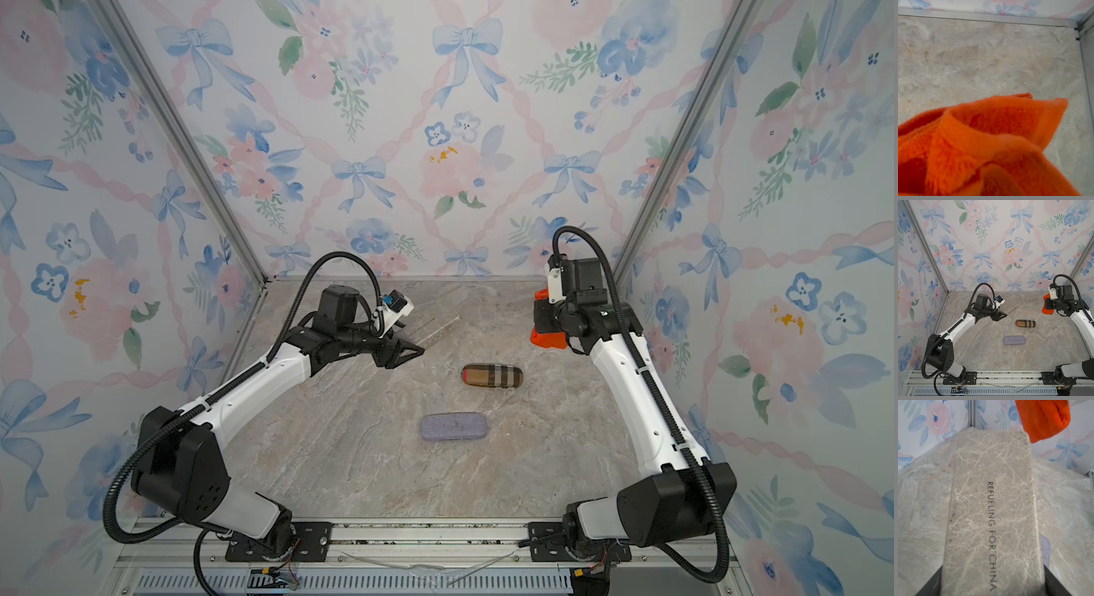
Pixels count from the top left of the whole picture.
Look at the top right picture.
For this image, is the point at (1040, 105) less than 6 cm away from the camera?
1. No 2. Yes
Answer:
1
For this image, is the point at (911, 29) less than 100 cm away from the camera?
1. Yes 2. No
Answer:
1
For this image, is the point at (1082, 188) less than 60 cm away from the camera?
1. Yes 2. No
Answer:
1
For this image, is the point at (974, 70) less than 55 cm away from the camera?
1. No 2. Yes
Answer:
2
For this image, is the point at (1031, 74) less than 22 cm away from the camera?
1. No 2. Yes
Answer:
1
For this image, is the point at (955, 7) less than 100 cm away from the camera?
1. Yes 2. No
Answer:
1
